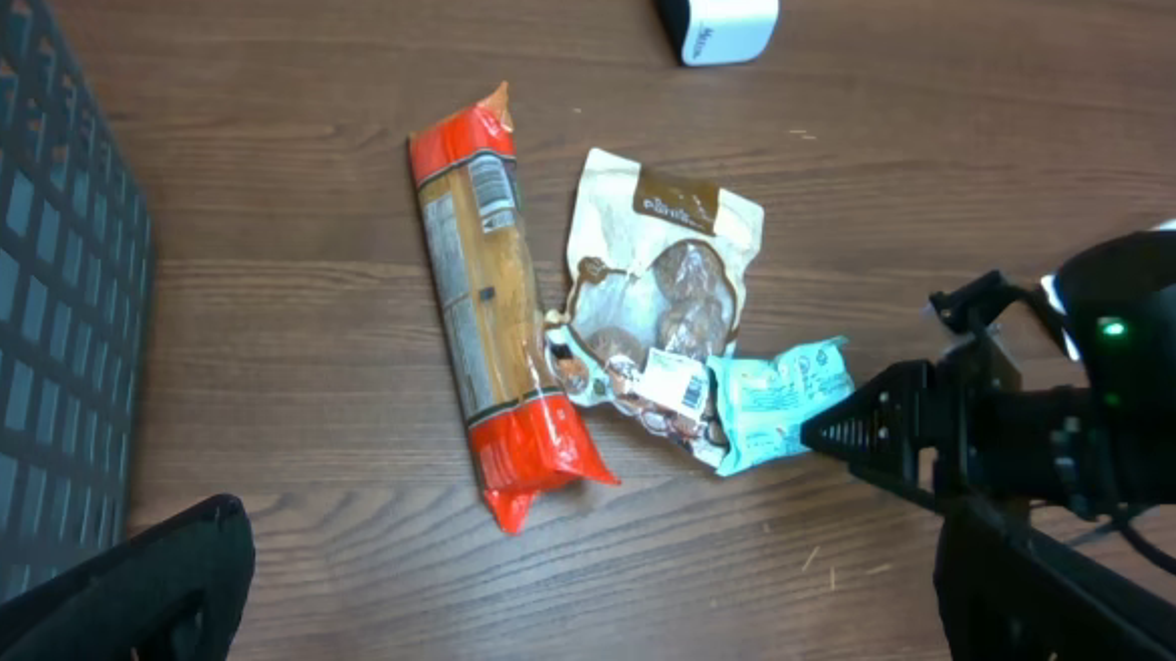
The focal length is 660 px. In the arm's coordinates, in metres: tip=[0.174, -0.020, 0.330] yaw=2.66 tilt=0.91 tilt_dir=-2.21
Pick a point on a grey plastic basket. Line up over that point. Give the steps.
Grey plastic basket: pixel (43, 207)
Where the gripper would land: (469, 587)
Gap right in the image: about -0.194 m
Gap up in the image: about 0.137 m
Image right, in the arm's axes = (cos(yaw), sin(yaw)) = (cos(2.66), sin(2.66)) = (-0.886, 0.463)
Image up, in the arm's axes = (-sin(yaw), cos(yaw)) = (-0.463, -0.886)
Move = gap right * image right + gap up * image up = -0.194 * (-0.886, 0.463) + 0.137 * (-0.463, -0.886) = (0.108, -0.211) m
New position = tip + move = (0.174, -0.020) + (0.108, -0.211) = (0.282, -0.231) m
Distance to move = sqrt(0.108^2 + (-0.211)^2) = 0.237 m
Lined up to begin with (within 0.02 m)? 0.237 >= 0.02, so no
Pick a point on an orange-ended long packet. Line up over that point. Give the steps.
Orange-ended long packet: pixel (529, 436)
Where the gripper would land: (469, 587)
Gap right in the image: about 0.026 m
Gap up in the image: about 0.081 m
Image right, in the arm's axes = (cos(yaw), sin(yaw)) = (cos(2.66), sin(2.66)) = (-0.886, 0.463)
Image up, in the arm's axes = (-sin(yaw), cos(yaw)) = (-0.463, -0.886)
Move = gap right * image right + gap up * image up = 0.026 * (-0.886, 0.463) + 0.081 * (-0.463, -0.886) = (-0.061, -0.060) m
New position = tip + move = (0.174, -0.020) + (-0.061, -0.060) = (0.113, -0.080) m
Distance to move = sqrt((-0.061)^2 + (-0.060)^2) = 0.086 m
Lined up to begin with (within 0.02 m)? 0.086 >= 0.02, so no
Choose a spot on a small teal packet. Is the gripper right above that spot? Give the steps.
Small teal packet: pixel (774, 390)
Where the gripper would land: (469, 587)
Gap right in the image: about 0.200 m
Gap up in the image: about 0.128 m
Image right, in the arm's axes = (cos(yaw), sin(yaw)) = (cos(2.66), sin(2.66)) = (-0.886, 0.463)
Image up, in the arm's axes = (-sin(yaw), cos(yaw)) = (-0.463, -0.886)
Move = gap right * image right + gap up * image up = 0.200 * (-0.886, 0.463) + 0.128 * (-0.463, -0.886) = (-0.236, -0.021) m
New position = tip + move = (0.174, -0.020) + (-0.236, -0.021) = (-0.062, -0.041) m
Distance to move = sqrt((-0.236)^2 + (-0.021)^2) = 0.237 m
Lined up (within 0.02 m)? 0.237 >= 0.02, so no
